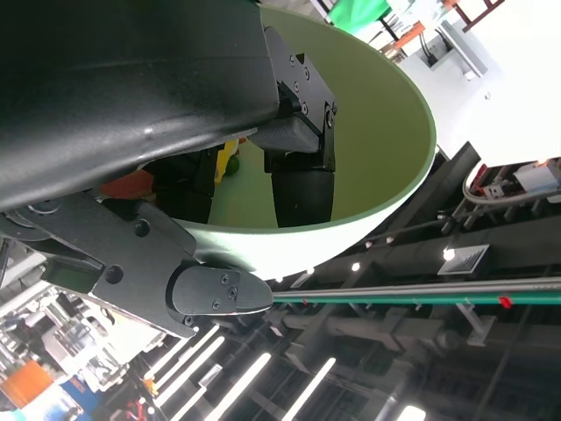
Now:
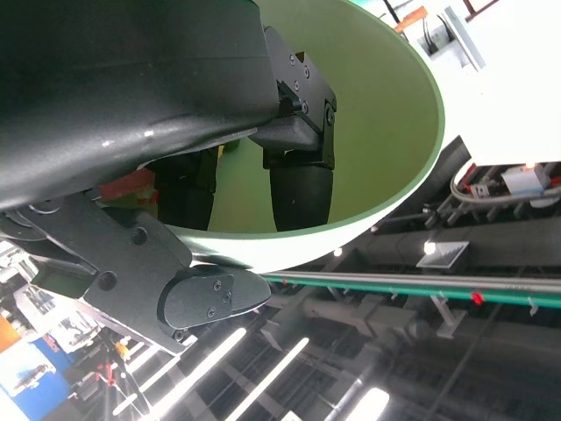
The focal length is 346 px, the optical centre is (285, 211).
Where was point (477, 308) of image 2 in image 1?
[506, 312]
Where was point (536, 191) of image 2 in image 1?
[552, 187]
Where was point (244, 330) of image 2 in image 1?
[268, 354]
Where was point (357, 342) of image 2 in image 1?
[385, 358]
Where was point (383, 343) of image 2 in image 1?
[412, 357]
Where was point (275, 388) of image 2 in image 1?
[306, 413]
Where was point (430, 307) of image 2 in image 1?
[457, 315]
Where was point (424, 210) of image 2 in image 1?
[439, 217]
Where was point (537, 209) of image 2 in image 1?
[556, 204]
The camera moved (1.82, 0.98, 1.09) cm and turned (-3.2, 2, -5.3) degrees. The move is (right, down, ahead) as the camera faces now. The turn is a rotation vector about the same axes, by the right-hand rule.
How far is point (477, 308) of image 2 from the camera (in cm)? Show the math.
Same point in image 1: (506, 312)
Lens distortion: small
With the camera's turn undone = (506, 312) rotated by (3.2, -2, 5.3) degrees = (477, 308)
Disparity in x = 477 − 477 = 0 px, too small to triangulate
Estimated depth ≈ 392.8 cm
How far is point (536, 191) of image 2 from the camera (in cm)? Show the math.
Same point in image 1: (552, 187)
Lens distortion: small
With the camera's turn undone = (552, 187) rotated by (3.2, -2, 5.3) degrees = (536, 192)
Disparity in y = 192 − 191 = 1 px, too small to triangulate
Estimated depth ≈ 418.7 cm
